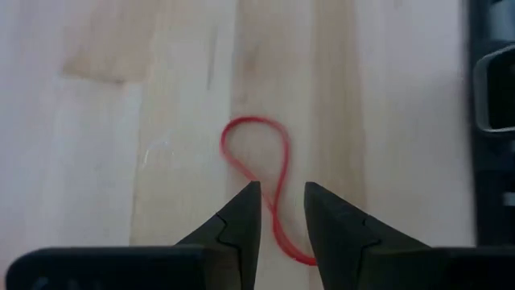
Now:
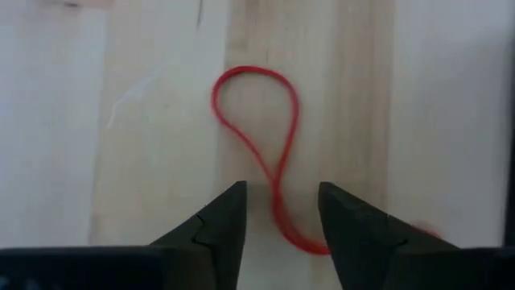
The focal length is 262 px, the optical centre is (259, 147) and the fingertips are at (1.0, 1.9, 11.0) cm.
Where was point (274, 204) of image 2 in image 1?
[274, 226]
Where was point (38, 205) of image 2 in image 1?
[88, 231]
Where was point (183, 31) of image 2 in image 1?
[197, 94]
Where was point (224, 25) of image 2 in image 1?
[228, 87]
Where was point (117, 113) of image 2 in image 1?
[149, 157]
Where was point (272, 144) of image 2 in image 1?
[270, 178]
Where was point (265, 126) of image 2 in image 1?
[263, 162]
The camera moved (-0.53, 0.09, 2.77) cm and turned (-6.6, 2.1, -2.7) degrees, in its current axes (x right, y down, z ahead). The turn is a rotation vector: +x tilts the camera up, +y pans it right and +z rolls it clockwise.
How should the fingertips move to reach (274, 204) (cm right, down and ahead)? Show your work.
Same point in image 1: (274, 226)
Lens distortion: small
With the camera's turn undone = (274, 226) rotated by (6.6, -2.1, 2.7) degrees = (261, 194)
Disparity in x = 261 - 274 = -13 px
Pixels from centre = 261 - 259 = 2 px
Depth = (focal length * move right - pixels from centre * move ahead) / disparity = (262 * (-0.53) - 2 * 2.77) / (-13) = (-138.86 - 5.54) / (-13) = -144.4 / (-13) = 11.1 cm
Right of the camera = (x - centre x) * depth / focal length = (274 - 259) * 11.1 / 262 = 0.6 cm
Down from the camera = (y - centre y) * depth / focal length = (204 - 147) * 11.1 / 262 = 2.4 cm
Offset = (right, down, depth) - fingertips = (0.6, 2.4, 11.1) - (1.0, 1.9, 11.0) = (-0.4, 0.5, 0.1) cm
Between the fingers? yes
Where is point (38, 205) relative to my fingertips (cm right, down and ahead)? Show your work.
Same point in image 1: (88, 231)
Lens distortion: small
With the camera's turn undone = (88, 231) rotated by (6.6, -2.1, 2.7) degrees = (76, 192)
Disparity in x = 76 - 38 = 38 px
Pixels from centre = 76 - 259 = -183 px
Depth = (focal length * move right - pixels from centre * move ahead) / disparity = (262 * (-0.53) - (-183) * 2.77) / 38 = (-138.86 - (-506.91)) / 38 = 368.05 / 38 = 9.7 cm
Right of the camera = (x - centre x) * depth / focal length = (38 - 259) * 9.7 / 262 = -8.2 cm
Down from the camera = (y - centre y) * depth / focal length = (205 - 147) * 9.7 / 262 = 2.1 cm
Offset = (right, down, depth) - fingertips = (-8.2, 2.1, 9.7) - (1.0, 1.9, 11.0) = (-9.2, 0.2, -1.3) cm
Between the fingers? no
